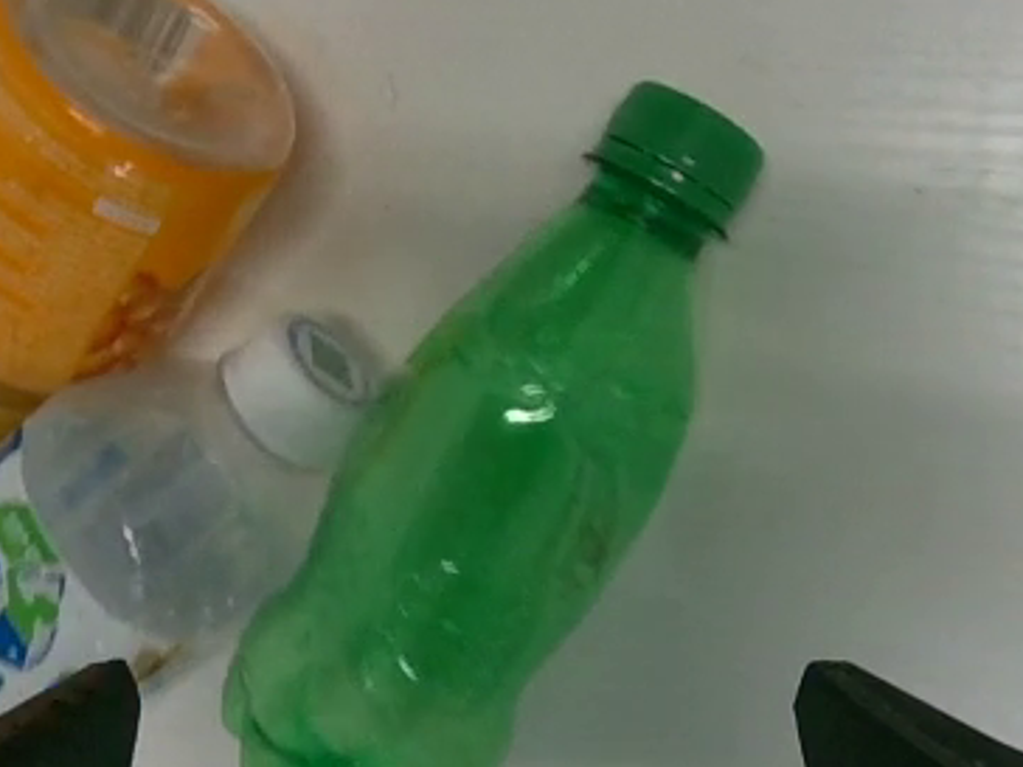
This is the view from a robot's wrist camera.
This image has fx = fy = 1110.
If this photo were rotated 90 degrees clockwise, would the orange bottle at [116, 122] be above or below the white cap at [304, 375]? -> Above
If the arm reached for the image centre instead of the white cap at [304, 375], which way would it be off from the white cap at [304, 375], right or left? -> Right
